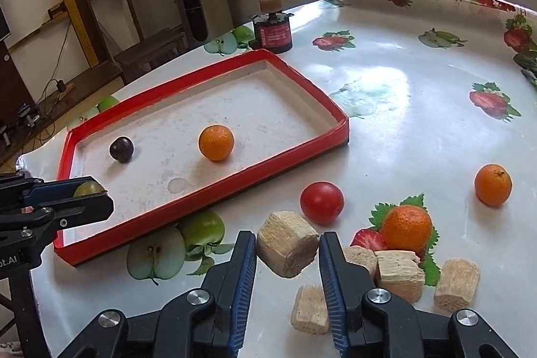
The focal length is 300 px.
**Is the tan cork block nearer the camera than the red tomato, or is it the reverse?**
the tan cork block

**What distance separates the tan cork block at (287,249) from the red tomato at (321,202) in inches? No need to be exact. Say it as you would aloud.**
four inches

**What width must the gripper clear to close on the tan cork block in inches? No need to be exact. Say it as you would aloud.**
one inch

